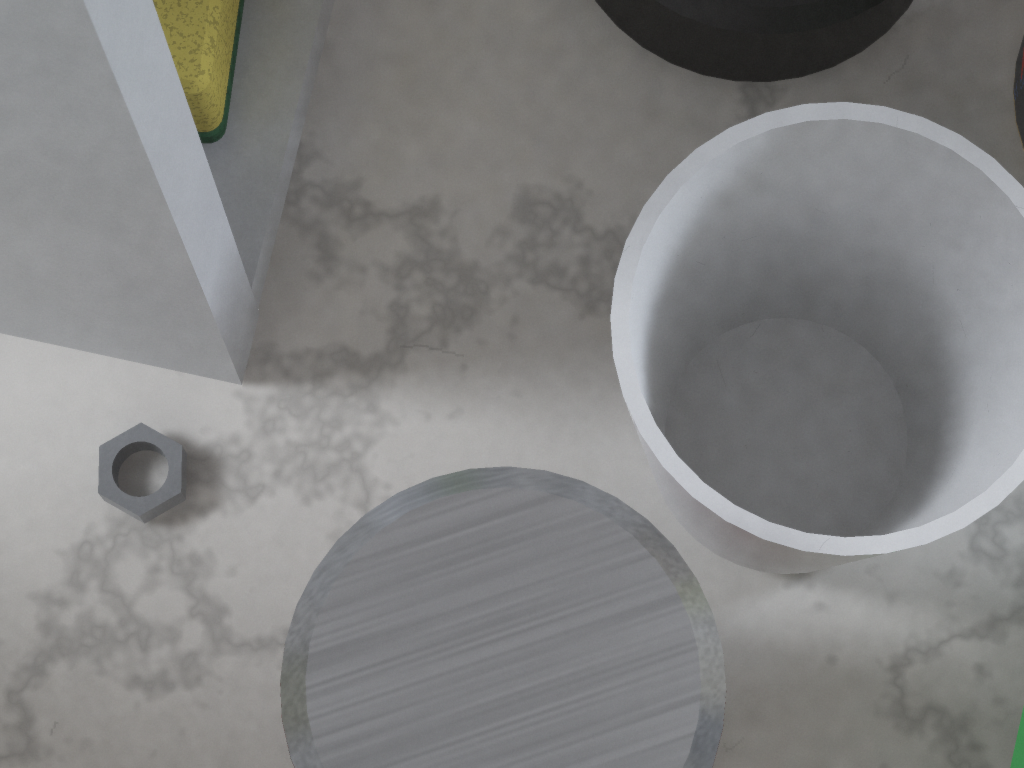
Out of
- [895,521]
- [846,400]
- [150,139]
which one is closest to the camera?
[150,139]

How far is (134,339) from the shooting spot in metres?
0.497

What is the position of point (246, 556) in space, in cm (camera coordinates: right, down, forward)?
(-5.2, 3.4, 50.9)

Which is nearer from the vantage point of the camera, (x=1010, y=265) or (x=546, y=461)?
(x=1010, y=265)

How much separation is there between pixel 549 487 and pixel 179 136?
0.255 feet

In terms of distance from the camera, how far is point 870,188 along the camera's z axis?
1.498 feet

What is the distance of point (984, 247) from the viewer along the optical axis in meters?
0.448

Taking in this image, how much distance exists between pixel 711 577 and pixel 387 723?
14.1 cm

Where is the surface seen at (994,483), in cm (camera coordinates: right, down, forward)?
(7.8, 1.6, 42.0)

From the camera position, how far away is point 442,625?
383 millimetres

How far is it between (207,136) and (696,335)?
4.04 inches

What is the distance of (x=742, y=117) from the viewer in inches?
20.86

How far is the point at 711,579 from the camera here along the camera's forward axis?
508mm

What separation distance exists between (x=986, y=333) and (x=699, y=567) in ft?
0.265

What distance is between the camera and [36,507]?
20.10 inches

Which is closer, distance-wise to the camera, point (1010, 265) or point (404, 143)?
point (1010, 265)

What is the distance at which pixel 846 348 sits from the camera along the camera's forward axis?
1.689ft

